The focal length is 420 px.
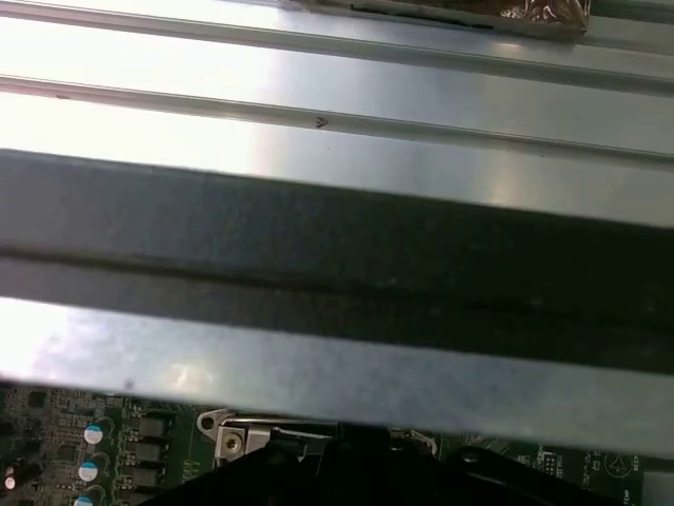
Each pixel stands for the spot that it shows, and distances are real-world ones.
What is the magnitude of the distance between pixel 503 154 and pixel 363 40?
9.4 centimetres

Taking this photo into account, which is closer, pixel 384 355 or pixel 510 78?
pixel 384 355

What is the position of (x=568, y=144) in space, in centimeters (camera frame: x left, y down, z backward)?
(-12.1, -5.8, -21.4)

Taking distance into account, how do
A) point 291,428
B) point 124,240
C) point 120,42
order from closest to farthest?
point 124,240 < point 291,428 < point 120,42

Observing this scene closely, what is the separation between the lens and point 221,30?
0.215 metres

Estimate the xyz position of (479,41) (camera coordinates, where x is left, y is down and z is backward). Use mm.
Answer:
(-76, -113, -216)

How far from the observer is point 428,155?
0.710 ft

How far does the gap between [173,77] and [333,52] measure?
0.084m

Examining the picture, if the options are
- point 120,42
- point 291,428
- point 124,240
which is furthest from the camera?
point 120,42

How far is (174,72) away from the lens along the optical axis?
0.700 feet

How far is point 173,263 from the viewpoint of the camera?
32 mm

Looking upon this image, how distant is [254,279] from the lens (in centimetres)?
3.2

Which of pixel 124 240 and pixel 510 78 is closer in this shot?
pixel 124 240

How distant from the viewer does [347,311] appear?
1.28 inches

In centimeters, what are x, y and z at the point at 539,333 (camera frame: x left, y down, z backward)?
(-1.7, 0.6, -3.3)

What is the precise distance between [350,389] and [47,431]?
0.660 feet

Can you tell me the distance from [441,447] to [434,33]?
0.202 metres

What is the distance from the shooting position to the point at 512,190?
0.216 m

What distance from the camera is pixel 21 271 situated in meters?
0.034

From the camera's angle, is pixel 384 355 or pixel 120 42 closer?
pixel 384 355

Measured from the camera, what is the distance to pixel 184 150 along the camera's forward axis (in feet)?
0.708
